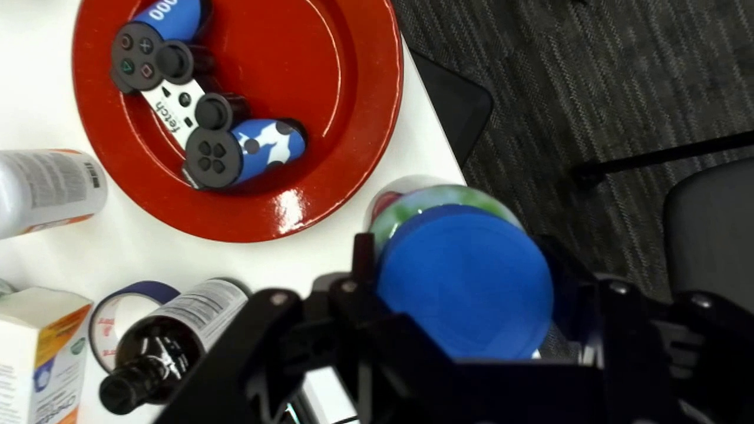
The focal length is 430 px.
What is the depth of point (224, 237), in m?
0.346
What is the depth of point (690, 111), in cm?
103.4
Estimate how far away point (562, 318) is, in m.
0.139
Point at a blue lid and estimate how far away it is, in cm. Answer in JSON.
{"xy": [464, 271], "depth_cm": 14.0}
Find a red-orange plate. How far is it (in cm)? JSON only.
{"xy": [307, 52], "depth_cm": 33.0}
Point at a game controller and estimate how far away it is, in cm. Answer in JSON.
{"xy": [237, 146], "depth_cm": 29.9}
